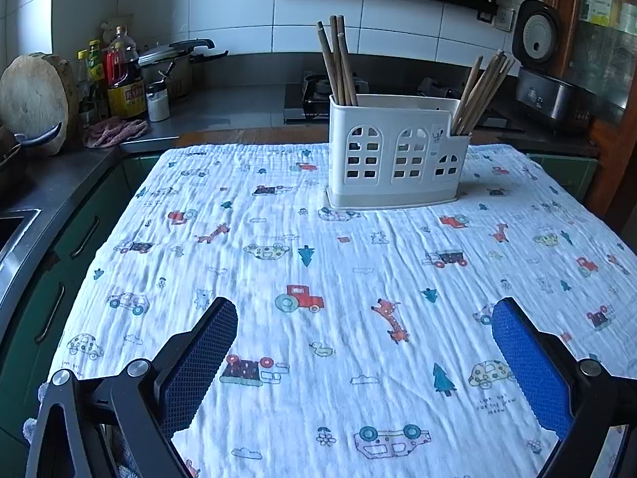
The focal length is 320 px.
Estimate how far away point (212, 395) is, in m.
0.197
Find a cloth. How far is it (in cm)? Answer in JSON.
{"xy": [365, 404], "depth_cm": 21.1}
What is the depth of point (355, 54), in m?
1.104
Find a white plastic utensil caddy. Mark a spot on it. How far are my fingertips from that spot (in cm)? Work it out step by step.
Where the fingertips would meet: at (364, 294), depth ≈ 13.1 cm
White plastic utensil caddy: at (393, 151), depth ≈ 39.3 cm
Ahead = object depth - fingertip depth = 39.3 - 13.1 = 26.2 cm
Right of the fingertips ≈ 3.6 cm
Down from the fingertips ≈ -11.0 cm
Distance = √(ahead² + right² + down²) = √(26.2² + 3.6² + (-11.0)²) = 28.6 cm
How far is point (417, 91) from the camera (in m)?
1.129
